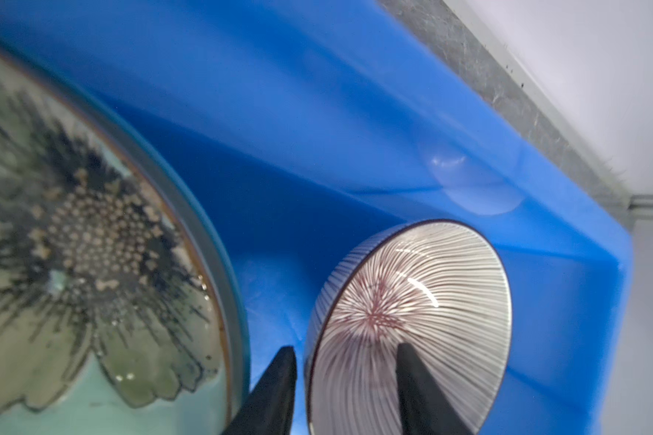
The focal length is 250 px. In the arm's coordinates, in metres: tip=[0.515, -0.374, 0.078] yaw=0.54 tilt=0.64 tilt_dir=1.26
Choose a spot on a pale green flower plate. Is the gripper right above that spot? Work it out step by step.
Pale green flower plate: pixel (78, 250)
Spot straight below the gripper: (294, 311)
Error right in the image ≈ -0.074 m
Error up in the image ≈ 0.044 m
Image right, in the arm's axes = (cos(yaw), sin(yaw)) = (cos(0.54), sin(0.54)) = (0.858, 0.514)
Image up, in the arm's axes = (-sin(yaw), cos(yaw)) = (-0.514, 0.858)
Move = error right × image right + error up × image up = -0.074 × (0.858, 0.514) + 0.044 × (-0.514, 0.858) = (-0.086, 0.000) m
New position = tip + move = (0.515, -0.374) + (-0.086, 0.000) = (0.429, -0.374) m
Distance to move = √((-0.086)² + 0.000²) = 0.086 m
Lined up (within 0.02 m)? 0.086 ≥ 0.02, so no
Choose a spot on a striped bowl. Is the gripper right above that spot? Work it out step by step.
Striped bowl: pixel (424, 292)
Spot straight below the gripper: (294, 311)
Error right in the image ≈ 0.066 m
Error up in the image ≈ 0.007 m
Image right, in the arm's axes = (cos(yaw), sin(yaw)) = (cos(0.54), sin(0.54)) = (0.858, 0.514)
Image up, in the arm's axes = (-sin(yaw), cos(yaw)) = (-0.514, 0.858)
Move = error right × image right + error up × image up = 0.066 × (0.858, 0.514) + 0.007 × (-0.514, 0.858) = (0.053, 0.040) m
New position = tip + move = (0.515, -0.374) + (0.053, 0.040) = (0.568, -0.334) m
Distance to move = √(0.053² + 0.040²) = 0.066 m
Lined up (within 0.02 m)? 0.066 ≥ 0.02, so no
